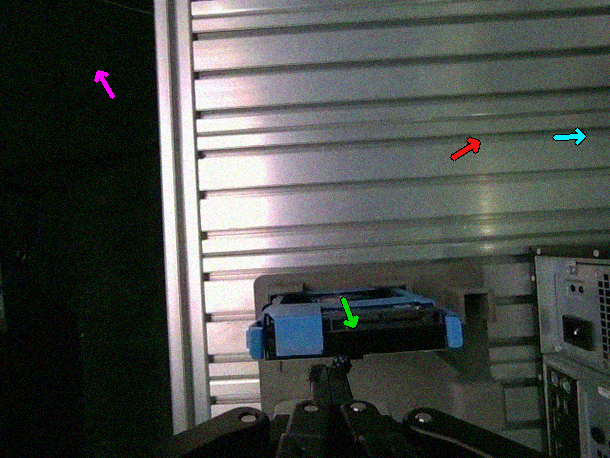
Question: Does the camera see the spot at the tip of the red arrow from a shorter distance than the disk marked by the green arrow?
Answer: no

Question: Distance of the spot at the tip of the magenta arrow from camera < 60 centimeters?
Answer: no

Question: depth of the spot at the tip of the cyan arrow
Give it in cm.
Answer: about 36.5 centimeters

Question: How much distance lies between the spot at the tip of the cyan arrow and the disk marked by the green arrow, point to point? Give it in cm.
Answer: about 32.5 centimeters

